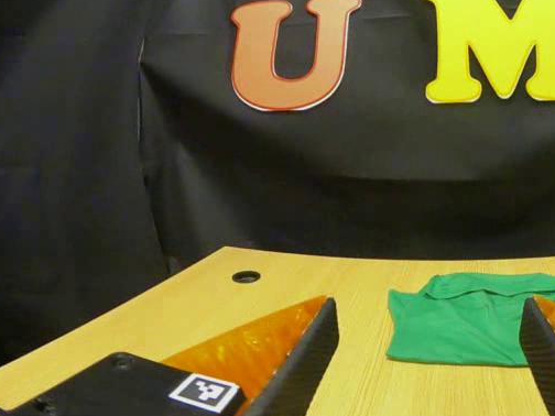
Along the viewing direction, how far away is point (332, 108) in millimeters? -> 641 mm
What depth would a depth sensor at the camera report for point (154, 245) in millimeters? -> 845 mm
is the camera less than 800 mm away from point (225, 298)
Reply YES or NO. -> YES
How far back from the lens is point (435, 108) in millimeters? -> 549 mm
